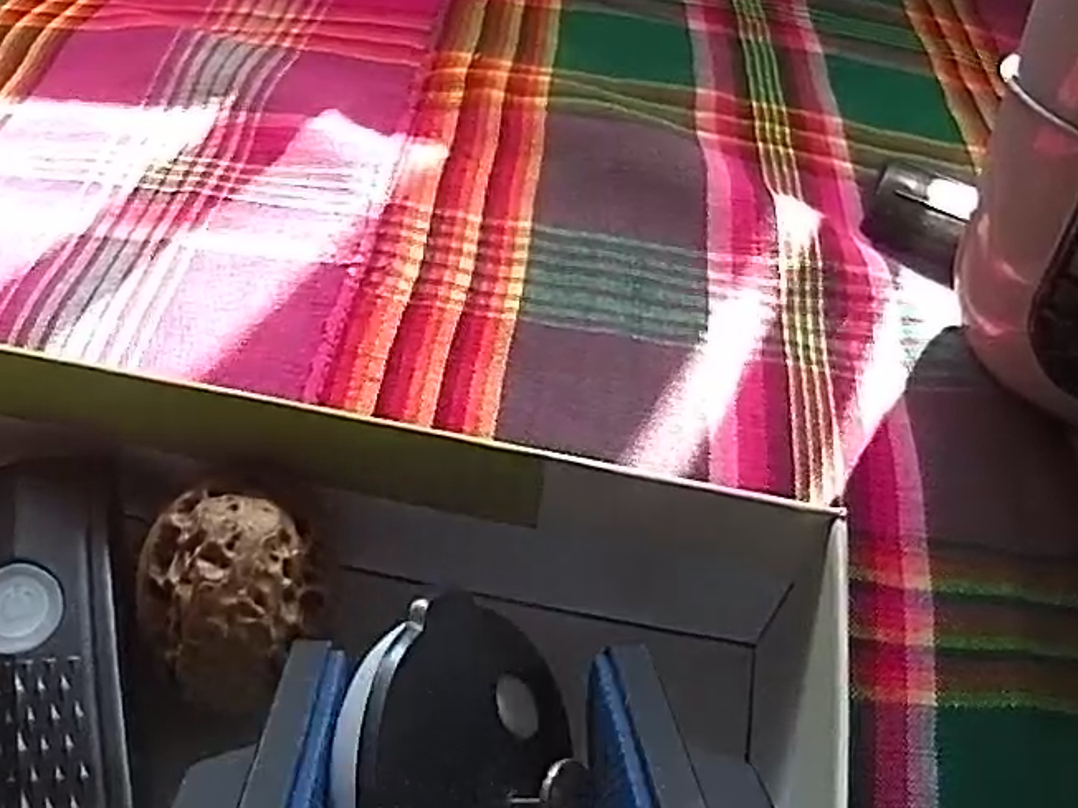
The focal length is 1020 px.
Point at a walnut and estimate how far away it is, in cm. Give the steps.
Position in the image: (232, 565)
Edge pixels: (169, 670), (280, 502)
Apparent size = √((280 − 169)² + (670 − 502)²) = 201 px
True size ≈ 2.5 cm
Distance = focal length × true size ÷ apparent size = 1020 × 2.5 ÷ 201 = 12.7 cm
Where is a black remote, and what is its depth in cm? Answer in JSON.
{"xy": [30, 708], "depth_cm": 11.1}
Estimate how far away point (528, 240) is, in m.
0.20
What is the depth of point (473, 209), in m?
0.21
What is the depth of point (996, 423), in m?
0.18
